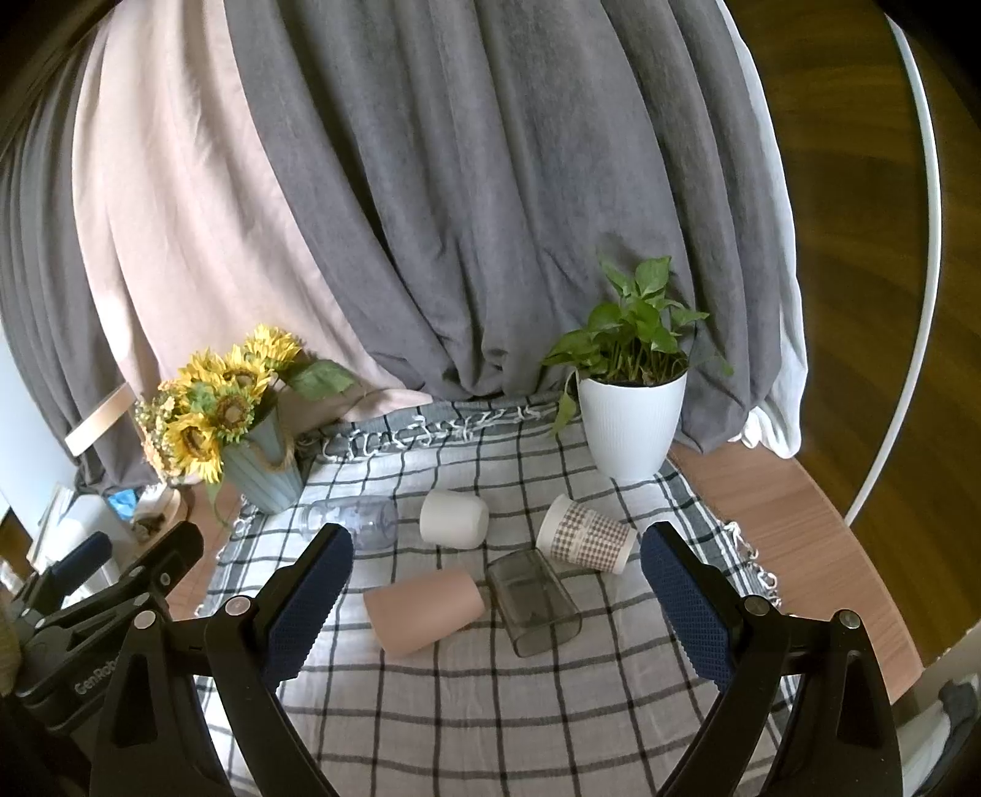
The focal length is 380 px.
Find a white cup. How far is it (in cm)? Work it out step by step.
Location: (451, 518)
Endpoints: (420, 515), (487, 525)
Apparent size = sqrt((487 - 420)^2 + (525 - 515)^2) = 68 px
Physical size ≈ 7.6 cm
Depth = focal length * physical size / apparent size = 380 * 7.6 / 68 = 42.5 cm
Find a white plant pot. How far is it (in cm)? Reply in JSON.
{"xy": [631, 424], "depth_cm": 41.1}
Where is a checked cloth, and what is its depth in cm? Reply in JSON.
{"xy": [594, 715], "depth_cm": 24.4}
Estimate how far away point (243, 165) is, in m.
0.39
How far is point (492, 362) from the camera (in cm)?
58.9
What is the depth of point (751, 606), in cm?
6.3
